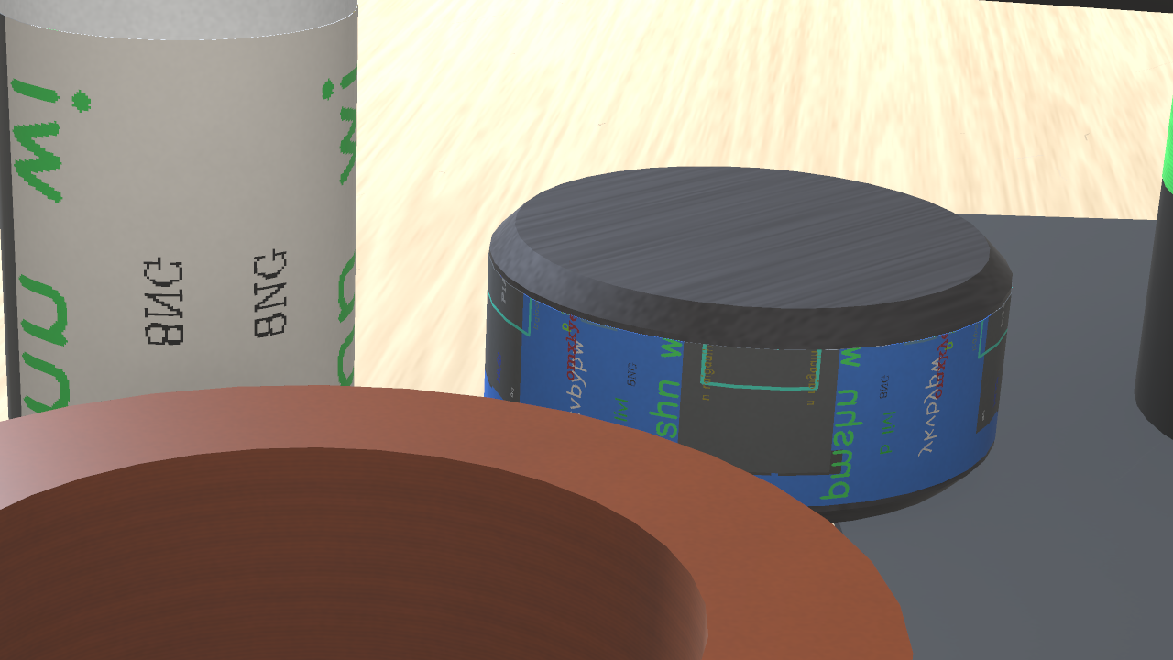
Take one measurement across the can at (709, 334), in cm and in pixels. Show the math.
True size ≈ 8.2 cm
Endpoints: (486, 309), (1003, 368)
Size in pixels = √((1003 − 486)² + (368 − 309)²) = 520 px
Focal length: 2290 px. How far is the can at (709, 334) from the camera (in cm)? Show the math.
Depth = focal length × true size / size in pixels = 2290 × 8.2 / 520 = 36.1 cm
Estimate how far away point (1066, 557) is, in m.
0.34
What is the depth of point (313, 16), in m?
0.28
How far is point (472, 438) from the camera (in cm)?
25.7
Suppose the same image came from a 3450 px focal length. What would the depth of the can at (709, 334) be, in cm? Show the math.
Depth = focal length × true size / size in pixels = 3450 × 8.2 / 520 = 54.4 cm
